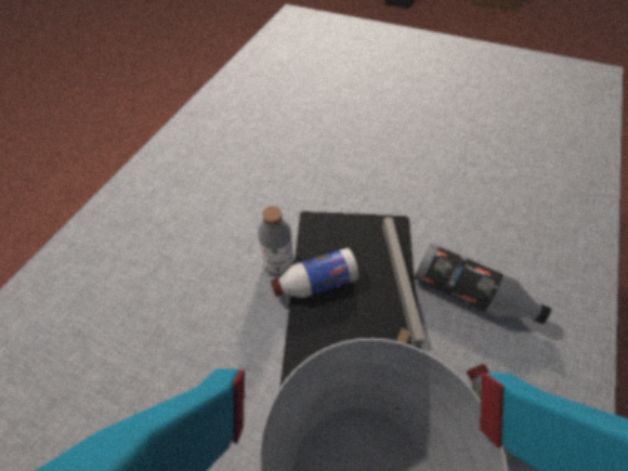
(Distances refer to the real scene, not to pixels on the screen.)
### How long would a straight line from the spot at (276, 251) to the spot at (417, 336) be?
10.2 in

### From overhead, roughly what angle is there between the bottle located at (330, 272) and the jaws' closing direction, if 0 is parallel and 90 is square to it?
20°

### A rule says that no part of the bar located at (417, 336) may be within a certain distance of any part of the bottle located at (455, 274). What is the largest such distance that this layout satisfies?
0.4 in

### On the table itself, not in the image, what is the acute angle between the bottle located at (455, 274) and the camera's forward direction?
59°

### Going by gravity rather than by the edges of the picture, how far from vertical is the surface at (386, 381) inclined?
6°

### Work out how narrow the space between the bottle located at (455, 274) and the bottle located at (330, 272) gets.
3.7 in

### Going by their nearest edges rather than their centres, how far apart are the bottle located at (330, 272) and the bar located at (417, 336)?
2.8 in

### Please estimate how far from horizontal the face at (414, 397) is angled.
84°

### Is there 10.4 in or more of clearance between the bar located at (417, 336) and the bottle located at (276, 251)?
nope

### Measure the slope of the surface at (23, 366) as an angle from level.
0°

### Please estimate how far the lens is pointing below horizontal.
52°

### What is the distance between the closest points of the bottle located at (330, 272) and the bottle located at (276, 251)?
0.4 in

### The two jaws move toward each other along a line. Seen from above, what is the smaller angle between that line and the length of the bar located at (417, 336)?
84°

